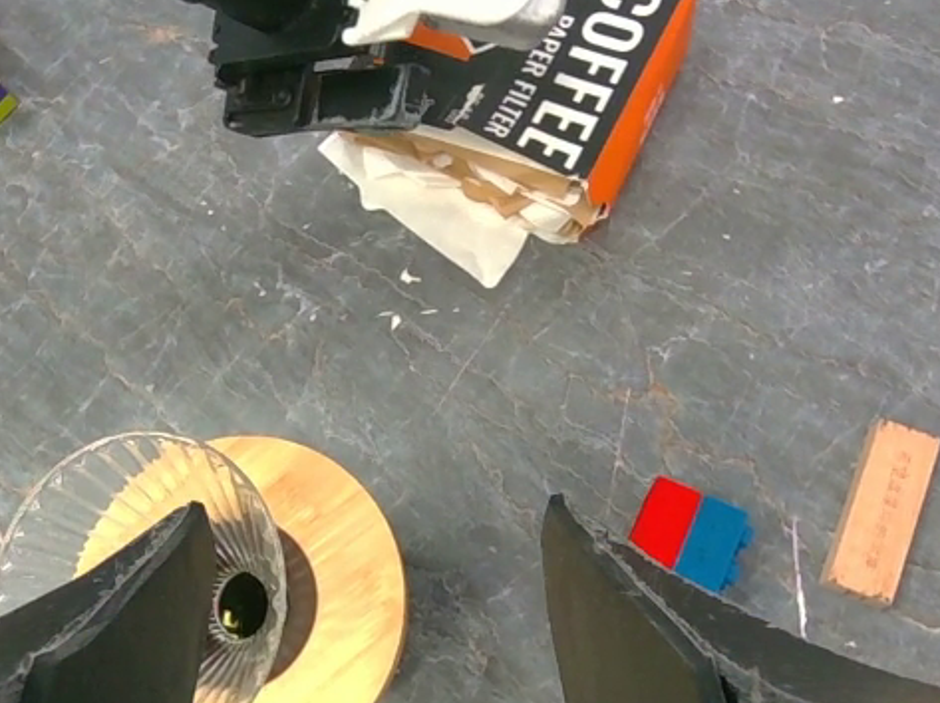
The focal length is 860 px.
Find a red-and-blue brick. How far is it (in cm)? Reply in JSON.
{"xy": [690, 531], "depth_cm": 34.0}
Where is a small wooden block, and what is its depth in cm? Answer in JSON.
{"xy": [901, 451], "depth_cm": 35.4}
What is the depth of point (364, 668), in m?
0.279
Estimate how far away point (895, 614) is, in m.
0.347
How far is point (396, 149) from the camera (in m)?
0.417
